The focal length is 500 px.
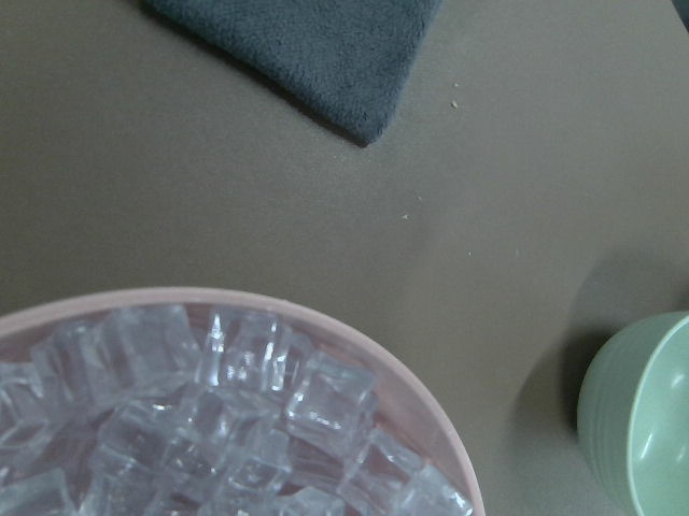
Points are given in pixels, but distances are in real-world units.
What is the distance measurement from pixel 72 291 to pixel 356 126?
0.142 metres

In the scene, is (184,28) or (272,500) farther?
(184,28)

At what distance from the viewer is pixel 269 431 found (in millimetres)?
159

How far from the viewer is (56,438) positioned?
0.454 ft

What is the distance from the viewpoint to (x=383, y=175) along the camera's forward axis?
25.5 cm

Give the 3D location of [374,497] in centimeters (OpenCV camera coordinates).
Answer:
(0.9, 8.1, 16.7)

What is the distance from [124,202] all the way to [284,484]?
12.7 centimetres

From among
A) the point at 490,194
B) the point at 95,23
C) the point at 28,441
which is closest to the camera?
the point at 28,441

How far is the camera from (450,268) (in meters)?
0.275

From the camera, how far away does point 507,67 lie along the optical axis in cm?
28.6

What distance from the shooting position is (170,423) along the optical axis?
0.485 ft

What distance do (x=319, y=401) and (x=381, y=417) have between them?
22 millimetres

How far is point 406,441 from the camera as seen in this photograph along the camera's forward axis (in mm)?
166

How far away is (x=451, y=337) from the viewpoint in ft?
0.908

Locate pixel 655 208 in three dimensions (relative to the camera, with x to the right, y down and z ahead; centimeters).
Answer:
(21.6, -3.4, 34.7)

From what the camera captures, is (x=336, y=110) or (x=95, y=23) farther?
(x=336, y=110)

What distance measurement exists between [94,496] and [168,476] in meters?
0.021

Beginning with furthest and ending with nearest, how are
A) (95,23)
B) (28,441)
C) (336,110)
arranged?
(336,110) > (95,23) > (28,441)

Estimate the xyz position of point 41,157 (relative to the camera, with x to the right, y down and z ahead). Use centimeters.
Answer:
(-11.7, -3.8, 19.1)

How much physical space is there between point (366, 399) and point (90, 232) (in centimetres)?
12.8

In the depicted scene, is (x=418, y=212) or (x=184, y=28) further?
(x=418, y=212)

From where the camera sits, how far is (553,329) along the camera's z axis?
1.016ft

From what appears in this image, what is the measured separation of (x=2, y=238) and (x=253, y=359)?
11.3 cm
